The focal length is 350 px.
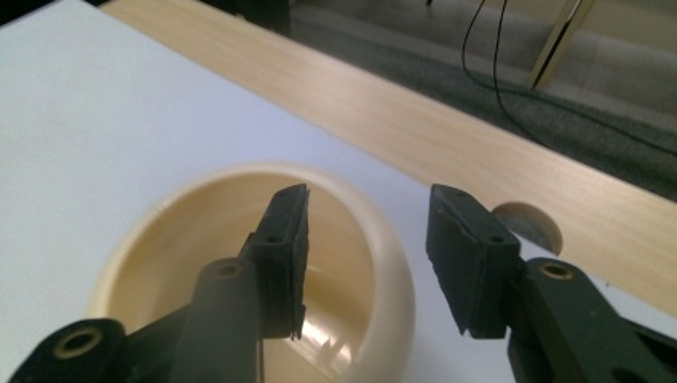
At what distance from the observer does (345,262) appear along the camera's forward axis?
20.0 centimetres

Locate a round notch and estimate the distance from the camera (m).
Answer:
[529, 222], 0.246 m

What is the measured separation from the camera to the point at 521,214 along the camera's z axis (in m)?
0.250

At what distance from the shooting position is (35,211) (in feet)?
0.775

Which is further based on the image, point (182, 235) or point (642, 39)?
point (642, 39)

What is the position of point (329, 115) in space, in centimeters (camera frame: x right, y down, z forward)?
(-0.7, -6.7, 31.2)

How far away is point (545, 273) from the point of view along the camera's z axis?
67mm

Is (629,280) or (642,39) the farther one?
(642,39)

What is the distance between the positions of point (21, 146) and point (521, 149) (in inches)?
15.78

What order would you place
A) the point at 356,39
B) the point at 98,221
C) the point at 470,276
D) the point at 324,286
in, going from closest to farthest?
1. the point at 470,276
2. the point at 324,286
3. the point at 98,221
4. the point at 356,39

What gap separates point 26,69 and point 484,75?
4.531ft

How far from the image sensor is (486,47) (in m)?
1.443

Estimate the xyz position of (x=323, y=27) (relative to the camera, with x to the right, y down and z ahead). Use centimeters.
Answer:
(-6.7, -74.4, 157.8)

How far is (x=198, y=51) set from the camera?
376 millimetres

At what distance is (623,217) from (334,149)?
8.29 inches

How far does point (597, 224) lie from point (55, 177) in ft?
1.282

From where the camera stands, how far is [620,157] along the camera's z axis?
3.670 feet

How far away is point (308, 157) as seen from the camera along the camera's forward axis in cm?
25.4
